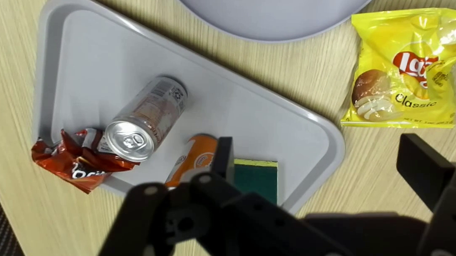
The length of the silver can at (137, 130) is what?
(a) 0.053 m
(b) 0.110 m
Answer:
b
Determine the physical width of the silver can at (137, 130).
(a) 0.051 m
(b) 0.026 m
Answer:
a
